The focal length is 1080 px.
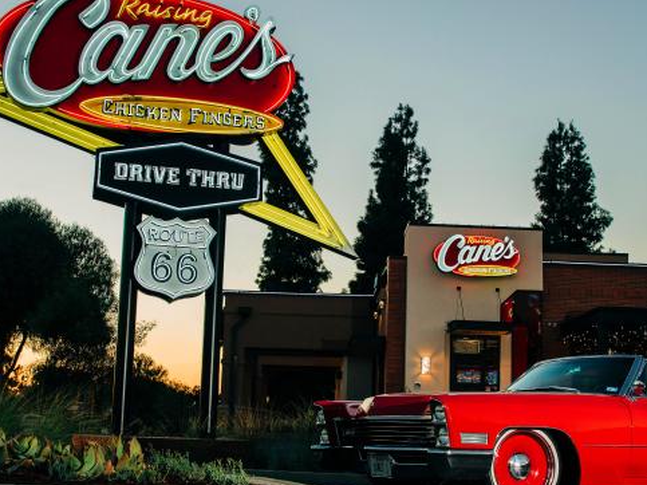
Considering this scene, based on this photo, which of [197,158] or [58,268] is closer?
[197,158]

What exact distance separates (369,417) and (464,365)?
2363cm

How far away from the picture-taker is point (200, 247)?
18.4m

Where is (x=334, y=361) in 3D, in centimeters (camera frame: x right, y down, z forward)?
(42, 455, 4132)

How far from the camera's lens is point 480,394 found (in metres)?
9.55

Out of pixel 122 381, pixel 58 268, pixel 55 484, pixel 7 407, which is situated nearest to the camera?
pixel 55 484

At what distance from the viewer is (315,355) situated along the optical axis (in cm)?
4044

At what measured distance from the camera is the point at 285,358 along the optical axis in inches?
1605

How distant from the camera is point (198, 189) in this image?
18529 mm

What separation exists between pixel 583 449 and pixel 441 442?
4.17ft

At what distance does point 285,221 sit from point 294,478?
604 cm

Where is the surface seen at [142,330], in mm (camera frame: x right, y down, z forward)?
(-9208, 4501, 55794)

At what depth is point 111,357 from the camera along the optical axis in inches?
1984

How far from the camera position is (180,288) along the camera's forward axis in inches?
715

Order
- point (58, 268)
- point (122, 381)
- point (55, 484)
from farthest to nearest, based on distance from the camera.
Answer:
1. point (58, 268)
2. point (122, 381)
3. point (55, 484)

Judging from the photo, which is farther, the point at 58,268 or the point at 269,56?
the point at 58,268

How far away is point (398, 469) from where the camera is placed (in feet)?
31.8

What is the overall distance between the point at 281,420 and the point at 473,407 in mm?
12970

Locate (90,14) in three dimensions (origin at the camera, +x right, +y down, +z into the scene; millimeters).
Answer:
(-3965, -3895, 18899)

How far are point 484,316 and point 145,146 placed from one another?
1749 cm

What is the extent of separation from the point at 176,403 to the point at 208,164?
9.55 m

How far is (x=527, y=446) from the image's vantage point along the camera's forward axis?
9536 millimetres

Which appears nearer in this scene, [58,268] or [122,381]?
[122,381]
